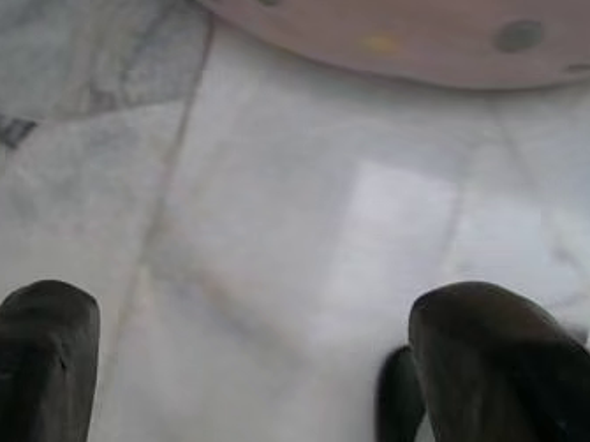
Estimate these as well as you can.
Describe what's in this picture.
A pale, veined stone-like floor seen from above, with two dark gripper fingers at the bottom and a pinkish, curved-edged spotted item at the top.

Distance of the marble floor located at column 256, row 249 from the lens in cm? Digits only.
64.0

Roughly how far is the marble floor located at column 256, row 249 from the spot at pixel column 206, row 215 in the actual scene in cm? Digits only.
5.5

How do the spot at pixel column 523, row 412 and the spot at pixel column 247, row 425 compare, which is closer to the camera?
spot at pixel column 523, row 412

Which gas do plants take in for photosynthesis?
Plants take in carbon dioxide.

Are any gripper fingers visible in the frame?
Yes, two dark fingers are visible.

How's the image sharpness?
It's soft and somewhat blurry.

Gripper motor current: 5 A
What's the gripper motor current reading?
5 A

Roughly how far is the spot at pixel column 284, row 198 from the spot at pixel column 523, row 412 in the actual scene in cm? Digits only.
57.9

